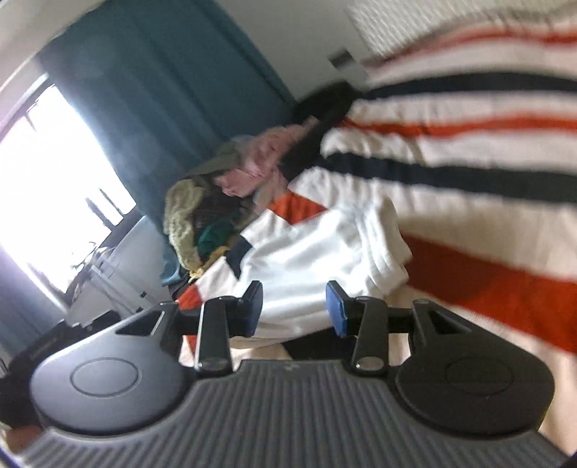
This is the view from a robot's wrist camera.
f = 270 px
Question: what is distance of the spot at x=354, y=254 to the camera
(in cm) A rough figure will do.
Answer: Relative to the camera, the spot at x=354, y=254 sits at a depth of 38 cm.

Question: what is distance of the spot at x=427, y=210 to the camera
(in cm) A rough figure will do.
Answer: Relative to the camera, the spot at x=427, y=210 sits at a depth of 44 cm.

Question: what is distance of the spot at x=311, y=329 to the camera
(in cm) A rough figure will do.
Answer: Relative to the camera, the spot at x=311, y=329 sits at a depth of 37 cm.

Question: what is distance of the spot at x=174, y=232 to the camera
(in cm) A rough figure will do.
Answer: Relative to the camera, the spot at x=174, y=232 sits at a depth of 142 cm.

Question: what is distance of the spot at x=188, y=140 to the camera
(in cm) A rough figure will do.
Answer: Relative to the camera, the spot at x=188, y=140 sits at a depth of 165 cm.

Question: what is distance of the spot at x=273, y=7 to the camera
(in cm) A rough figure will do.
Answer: Relative to the camera, the spot at x=273, y=7 sits at a depth of 132 cm.

